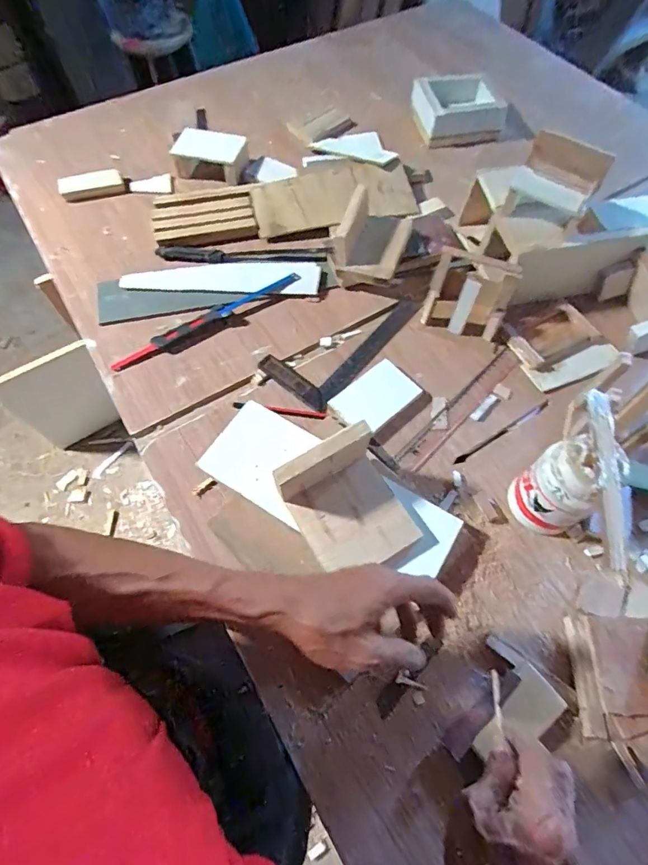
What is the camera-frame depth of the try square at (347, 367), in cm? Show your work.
Edges: (261, 370), (418, 306)
Real size across the view ≈ 25.1 cm
Apparent size = sqrt((418 - 261)^2 + (370 - 306)^2) = 170 px
Focal length ≈ 450 px
Depth = focal length * real size / apparent size = 450 * 25.1 / 170 = 66.4 cm
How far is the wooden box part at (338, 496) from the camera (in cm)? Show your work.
Edges: (325, 438), (387, 562)
Real size across the view ≈ 14.5 cm
Apparent size = sqrt((387 - 325)^2 + (562 - 438)^2) = 139 px
Depth = focal length * real size / apparent size = 450 * 14.5 / 139 = 46.9 cm
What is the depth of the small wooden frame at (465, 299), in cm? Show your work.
Edges: (429, 283), (507, 307)
Real size across the view ≈ 11.7 cm
Apparent size = sqrt((507 - 429)^2 + (307 - 283)^2) = 82 px
Depth = focal length * real size / apparent size = 450 * 11.7 / 82 = 64.2 cm
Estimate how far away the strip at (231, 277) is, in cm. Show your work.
Edges: (119, 278), (320, 278)
Real size across the view ≈ 31.7 cm
Apparent size = 320 - 119 = 201 px
Depth = focal length * real size / apparent size = 450 * 31.7 / 201 = 71.0 cm
